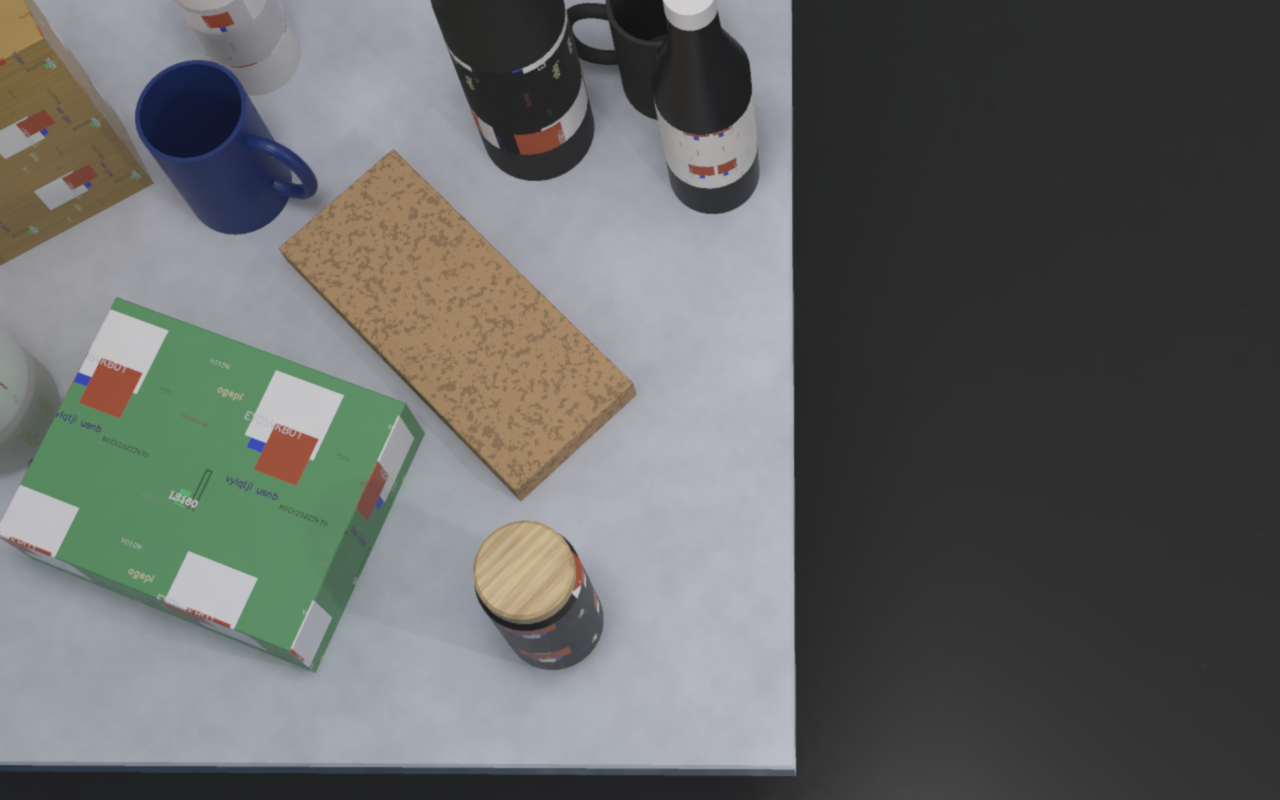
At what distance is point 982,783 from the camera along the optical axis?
5.977ft

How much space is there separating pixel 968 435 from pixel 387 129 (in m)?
0.784

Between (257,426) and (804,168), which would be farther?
(804,168)

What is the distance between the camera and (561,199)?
1.329 metres

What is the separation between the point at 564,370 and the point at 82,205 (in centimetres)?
35.3

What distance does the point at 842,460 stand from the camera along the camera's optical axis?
1.935 m

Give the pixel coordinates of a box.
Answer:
[214, 482]

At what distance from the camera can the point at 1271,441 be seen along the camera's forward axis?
6.236 ft

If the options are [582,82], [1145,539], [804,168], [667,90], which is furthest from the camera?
[804,168]

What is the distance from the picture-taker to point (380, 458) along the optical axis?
3.991 feet

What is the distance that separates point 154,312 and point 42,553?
165mm

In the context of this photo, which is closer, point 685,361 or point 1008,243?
point 685,361

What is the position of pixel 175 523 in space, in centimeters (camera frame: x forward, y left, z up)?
(121.4, 28.2, -7.5)

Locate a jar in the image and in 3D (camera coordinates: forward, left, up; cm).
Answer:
(538, 595), at (110.3, 5.6, -10.8)

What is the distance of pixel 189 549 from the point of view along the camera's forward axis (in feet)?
3.962

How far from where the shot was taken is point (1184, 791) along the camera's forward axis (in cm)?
180.2

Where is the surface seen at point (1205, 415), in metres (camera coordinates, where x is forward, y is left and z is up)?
(1.915, -0.541, -0.015)

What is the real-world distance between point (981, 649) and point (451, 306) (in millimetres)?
782

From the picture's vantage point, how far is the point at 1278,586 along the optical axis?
185.5 centimetres
